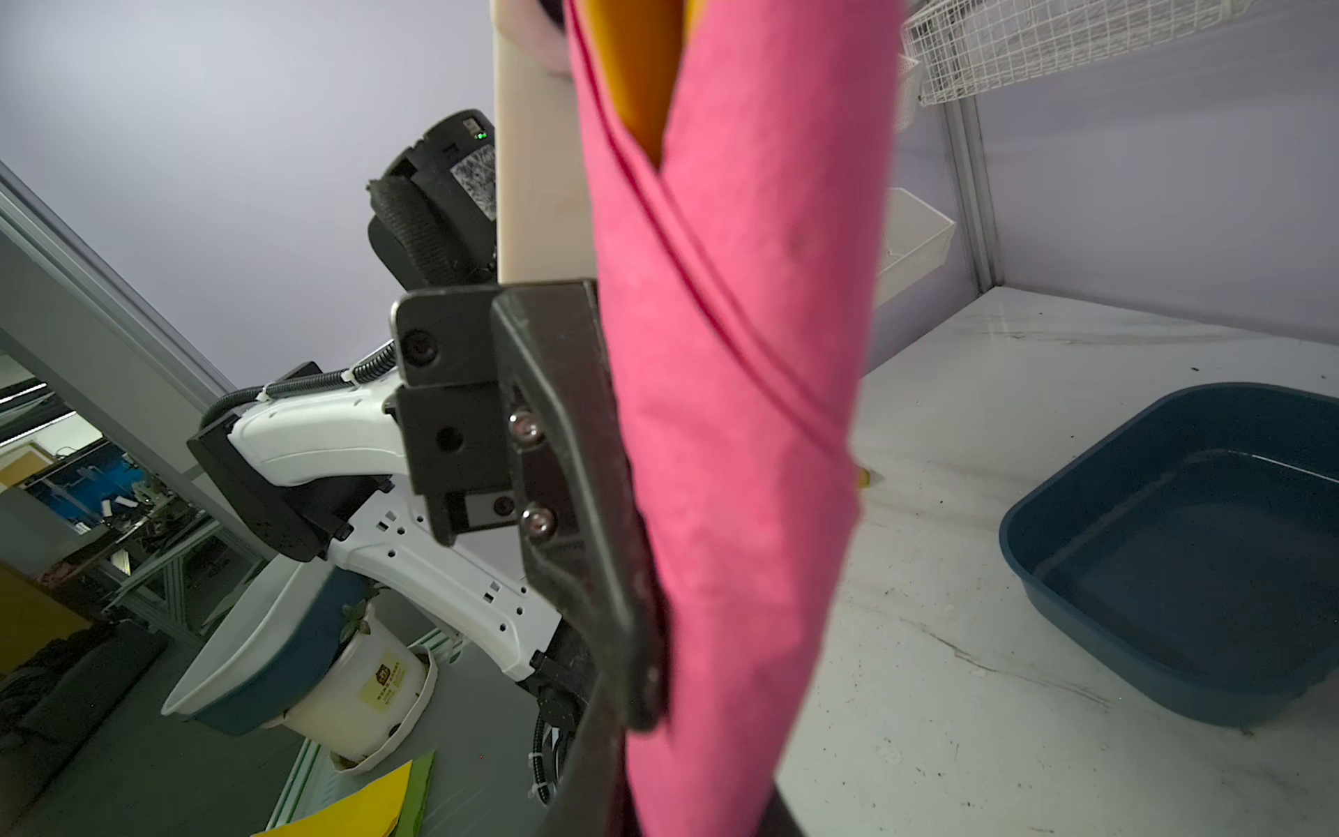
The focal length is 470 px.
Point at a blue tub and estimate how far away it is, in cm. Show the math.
Pixel: (1195, 543)
Opposite edges: (1168, 394), (1168, 709)
Span in the image = 709 − 394 = 315 px
Actual span ≈ 23.5 cm
Distance from the camera = focal length × actual span ÷ span in the image = 470 × 23.5 ÷ 315 = 35.1 cm
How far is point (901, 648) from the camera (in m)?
0.416
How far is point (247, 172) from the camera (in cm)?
51.5
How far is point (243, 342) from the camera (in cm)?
57.1
